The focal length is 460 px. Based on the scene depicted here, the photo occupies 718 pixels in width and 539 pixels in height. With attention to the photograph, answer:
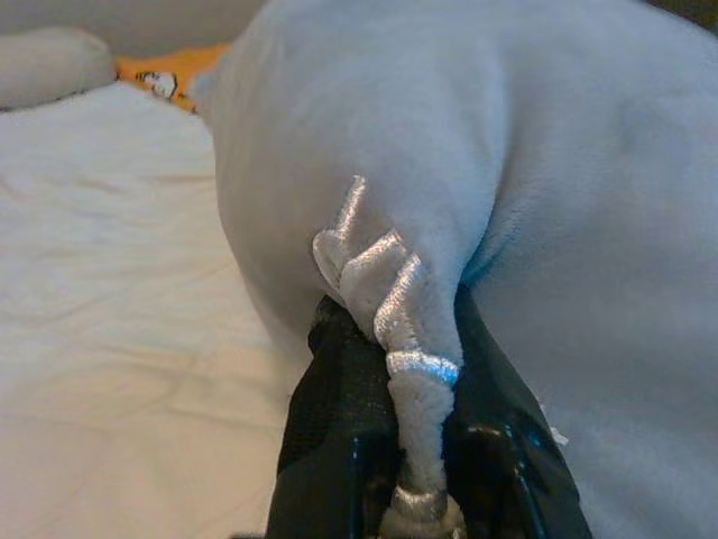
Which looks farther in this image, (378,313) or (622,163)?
(622,163)

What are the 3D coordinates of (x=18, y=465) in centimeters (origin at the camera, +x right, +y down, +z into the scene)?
(-22.5, 12.5, 29.5)

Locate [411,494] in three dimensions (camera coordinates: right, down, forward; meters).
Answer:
(0.006, 0.031, 0.063)

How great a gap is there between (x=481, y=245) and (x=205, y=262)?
0.409m

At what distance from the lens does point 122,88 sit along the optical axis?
90.7 centimetres

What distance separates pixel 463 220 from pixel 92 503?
304 millimetres

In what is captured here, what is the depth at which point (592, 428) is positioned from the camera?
0.089m

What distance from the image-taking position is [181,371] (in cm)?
35.0

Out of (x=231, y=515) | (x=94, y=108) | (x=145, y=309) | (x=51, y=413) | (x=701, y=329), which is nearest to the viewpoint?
(x=701, y=329)

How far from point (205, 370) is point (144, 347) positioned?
0.207 ft

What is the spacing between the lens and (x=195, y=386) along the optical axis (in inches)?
13.30

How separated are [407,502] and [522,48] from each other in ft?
0.348

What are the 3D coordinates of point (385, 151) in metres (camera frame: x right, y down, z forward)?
(0.004, -0.021, 0.081)

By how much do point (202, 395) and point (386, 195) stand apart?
0.988 feet

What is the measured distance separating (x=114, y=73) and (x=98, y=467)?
2.963ft

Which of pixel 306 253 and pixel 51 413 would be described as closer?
pixel 306 253

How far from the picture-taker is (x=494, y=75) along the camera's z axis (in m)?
0.105

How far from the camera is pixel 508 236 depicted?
9.6 cm

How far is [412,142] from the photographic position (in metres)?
0.083

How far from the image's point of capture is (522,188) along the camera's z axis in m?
0.095

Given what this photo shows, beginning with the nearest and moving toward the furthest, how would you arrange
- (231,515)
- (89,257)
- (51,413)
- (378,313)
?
(378,313), (231,515), (51,413), (89,257)

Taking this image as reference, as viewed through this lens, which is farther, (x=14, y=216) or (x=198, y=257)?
(x=14, y=216)

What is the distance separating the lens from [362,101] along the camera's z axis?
0.092m
